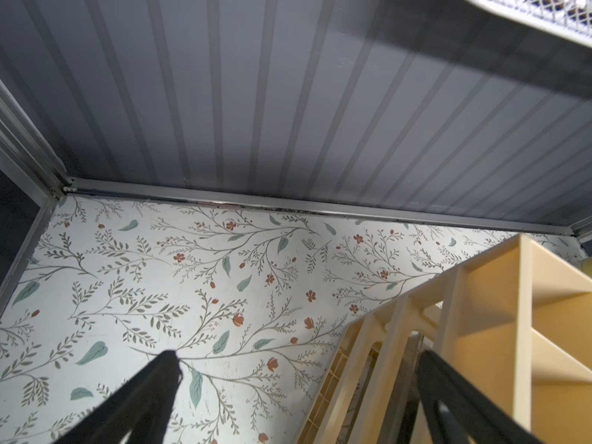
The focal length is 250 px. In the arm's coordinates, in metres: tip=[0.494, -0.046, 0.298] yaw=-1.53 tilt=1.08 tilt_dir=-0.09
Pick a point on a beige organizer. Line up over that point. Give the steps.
Beige organizer: at (518, 346)
Where the gripper would land: (245, 390)
Gap right in the picture ≈ 0.111 m
Gap up in the picture ≈ 0.009 m
Picture right, in the arm's axes = (cos(yaw), sin(yaw)) = (cos(-1.53), sin(-1.53)) = (0.041, -0.999)
Picture up, in the arm's axes = (-sin(yaw), cos(yaw)) = (0.999, 0.041)
Move = gap right · picture right + gap up · picture up = 0.111 · (0.041, -0.999) + 0.009 · (0.999, 0.041) = (0.014, -0.111) m
New position = tip + move = (0.494, -0.046) + (0.014, -0.111) = (0.508, -0.157) m
Distance to move = √(0.014² + (-0.111)²) = 0.112 m
Already lined up (within 0.02 m)? 0.112 ≥ 0.02, so no
